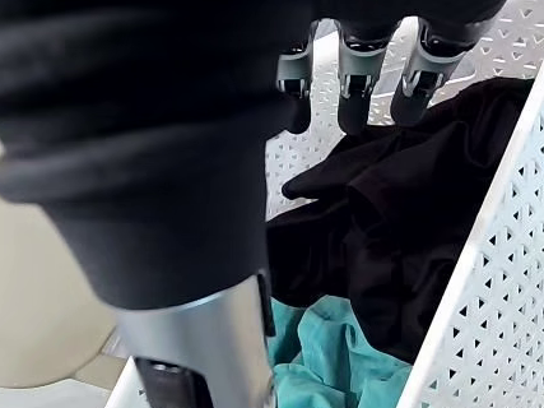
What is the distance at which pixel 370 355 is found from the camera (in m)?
0.253

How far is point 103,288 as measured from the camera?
6.3 centimetres

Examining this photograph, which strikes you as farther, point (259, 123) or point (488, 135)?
point (488, 135)

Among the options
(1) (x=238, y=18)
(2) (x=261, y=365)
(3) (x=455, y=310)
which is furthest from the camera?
(3) (x=455, y=310)

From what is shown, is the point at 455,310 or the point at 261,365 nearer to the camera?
the point at 261,365

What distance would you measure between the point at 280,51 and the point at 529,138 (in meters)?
0.141

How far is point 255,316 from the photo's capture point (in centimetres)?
6.9

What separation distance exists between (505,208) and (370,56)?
8.3 centimetres

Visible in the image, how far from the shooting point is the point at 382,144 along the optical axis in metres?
0.281

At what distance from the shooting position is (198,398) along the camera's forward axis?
0.067 m

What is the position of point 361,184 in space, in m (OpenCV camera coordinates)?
(0.059, -0.013, 0.251)

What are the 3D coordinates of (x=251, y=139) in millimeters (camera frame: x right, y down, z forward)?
(-3, -10, 58)

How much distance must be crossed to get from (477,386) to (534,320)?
4.8 cm

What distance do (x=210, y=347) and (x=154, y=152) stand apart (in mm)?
34

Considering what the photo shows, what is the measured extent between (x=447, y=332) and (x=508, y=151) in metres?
0.078

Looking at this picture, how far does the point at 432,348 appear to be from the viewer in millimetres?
142

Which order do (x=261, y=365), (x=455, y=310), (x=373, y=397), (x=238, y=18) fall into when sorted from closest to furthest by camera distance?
(x=238, y=18), (x=261, y=365), (x=455, y=310), (x=373, y=397)

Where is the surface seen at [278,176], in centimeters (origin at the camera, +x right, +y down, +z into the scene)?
(0.7, -2.7, 38.5)

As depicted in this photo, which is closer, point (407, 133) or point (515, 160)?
point (515, 160)

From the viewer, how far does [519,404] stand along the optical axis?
0.185m

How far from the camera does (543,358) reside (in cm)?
19.2

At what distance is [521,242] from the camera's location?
0.532 ft

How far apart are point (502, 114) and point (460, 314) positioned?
14.5 cm
